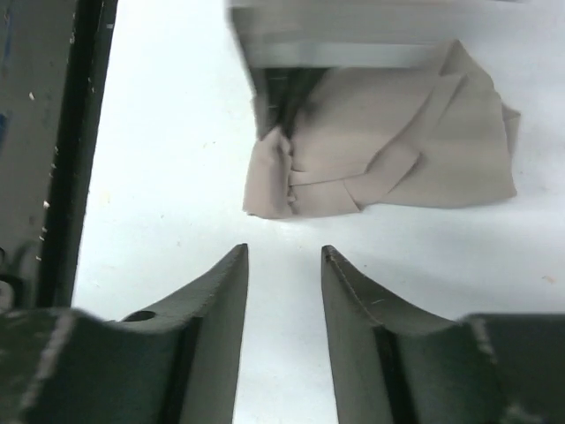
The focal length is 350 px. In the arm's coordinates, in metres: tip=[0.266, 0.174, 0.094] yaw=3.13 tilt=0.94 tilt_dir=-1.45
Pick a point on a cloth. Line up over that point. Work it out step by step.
Cloth: pixel (422, 136)
Spot straight below the gripper: (308, 244)
Error right in the picture ≈ 0.073 m
Error up in the picture ≈ 0.067 m
Picture right, in the arm's axes = (cos(yaw), sin(yaw)) = (cos(3.13), sin(3.13)) = (-1.000, 0.012)
Picture up, in the arm's axes = (-sin(yaw), cos(yaw)) = (-0.012, -1.000)
Move = error right · picture right + error up · picture up = 0.073 · (-1.000, 0.012) + 0.067 · (-0.012, -1.000) = (-0.074, -0.066) m
Goal = tip + move = (0.266, 0.174) + (-0.074, -0.066) = (0.192, 0.108) m
Length of the move = √((-0.074)² + (-0.066)²) = 0.099 m
Lined up to begin with (within 0.02 m)? 0.099 ≥ 0.02, so no
